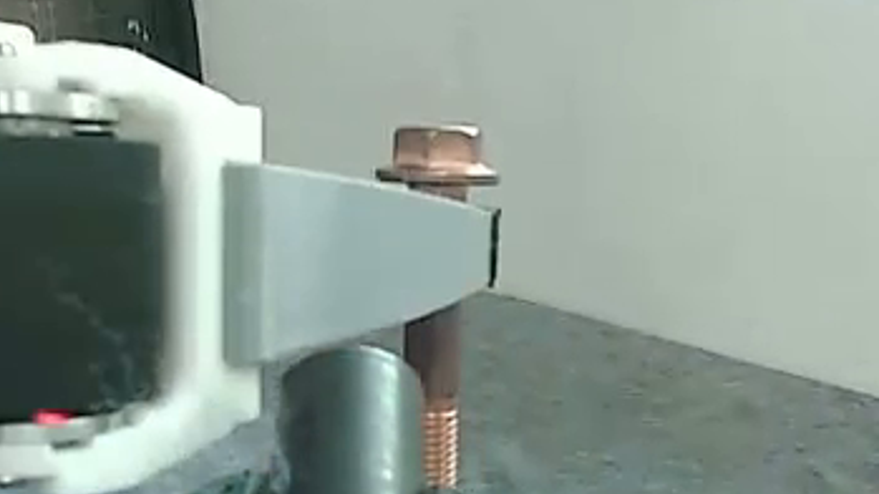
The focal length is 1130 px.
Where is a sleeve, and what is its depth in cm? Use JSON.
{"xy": [348, 490], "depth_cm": 11.3}
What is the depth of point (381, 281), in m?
0.147
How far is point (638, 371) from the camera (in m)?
0.537
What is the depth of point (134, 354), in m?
0.119
